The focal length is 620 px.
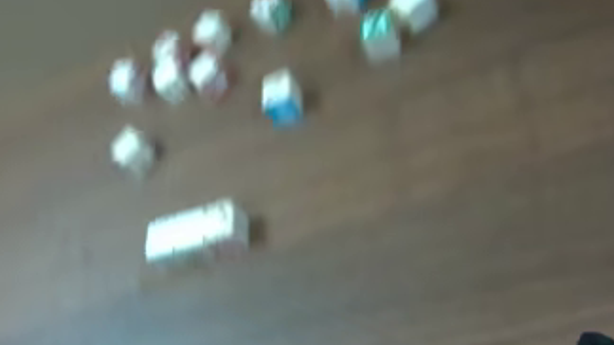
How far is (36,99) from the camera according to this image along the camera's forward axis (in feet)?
2.79

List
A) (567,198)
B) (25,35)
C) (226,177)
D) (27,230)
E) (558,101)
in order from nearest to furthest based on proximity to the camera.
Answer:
1. (567,198)
2. (558,101)
3. (226,177)
4. (27,230)
5. (25,35)

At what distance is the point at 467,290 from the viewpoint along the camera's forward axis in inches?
17.45

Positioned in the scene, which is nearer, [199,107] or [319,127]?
[319,127]

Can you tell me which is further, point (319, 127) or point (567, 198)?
point (319, 127)

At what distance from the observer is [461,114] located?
52.2 cm

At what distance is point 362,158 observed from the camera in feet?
1.79

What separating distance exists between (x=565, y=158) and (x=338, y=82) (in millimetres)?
228

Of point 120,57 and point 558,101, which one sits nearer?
point 558,101

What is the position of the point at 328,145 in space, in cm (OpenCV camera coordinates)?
(1.9, -2.6, 56.9)

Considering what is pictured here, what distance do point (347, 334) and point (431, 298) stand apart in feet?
0.22

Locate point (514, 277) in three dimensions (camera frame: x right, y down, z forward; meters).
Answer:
(0.141, 0.071, 0.434)

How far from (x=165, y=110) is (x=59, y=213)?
0.553 feet

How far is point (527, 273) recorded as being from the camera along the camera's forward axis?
0.43 metres

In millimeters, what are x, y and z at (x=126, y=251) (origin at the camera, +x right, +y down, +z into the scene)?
(-181, 78, 611)

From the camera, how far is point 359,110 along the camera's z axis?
57.4 cm

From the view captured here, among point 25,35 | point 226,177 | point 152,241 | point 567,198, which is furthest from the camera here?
point 25,35

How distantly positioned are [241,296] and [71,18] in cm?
47.8

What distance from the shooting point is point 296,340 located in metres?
0.48

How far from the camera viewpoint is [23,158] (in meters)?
0.79

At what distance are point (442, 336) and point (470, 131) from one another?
0.555 ft

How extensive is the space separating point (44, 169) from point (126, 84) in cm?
15.1

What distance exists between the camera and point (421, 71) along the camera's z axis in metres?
0.57
